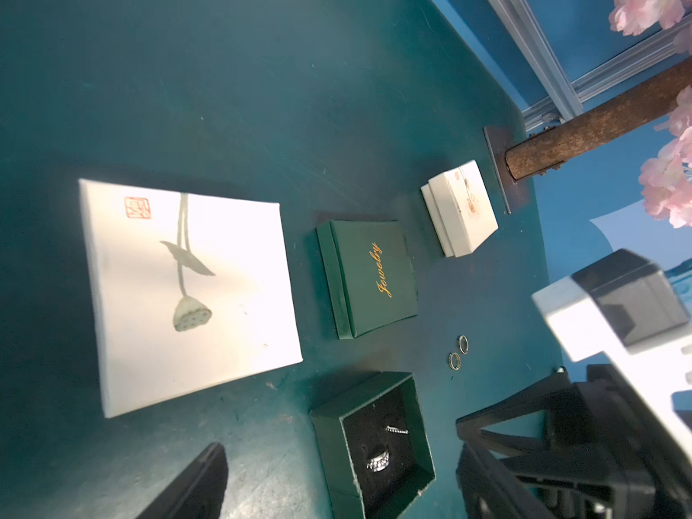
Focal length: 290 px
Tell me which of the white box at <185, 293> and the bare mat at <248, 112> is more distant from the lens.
the bare mat
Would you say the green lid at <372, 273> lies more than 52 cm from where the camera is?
no
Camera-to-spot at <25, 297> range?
12.1 cm
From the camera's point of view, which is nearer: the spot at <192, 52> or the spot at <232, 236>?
the spot at <232, 236>
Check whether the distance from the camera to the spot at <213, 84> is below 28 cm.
yes
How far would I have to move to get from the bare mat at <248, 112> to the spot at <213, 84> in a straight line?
2.5 cm
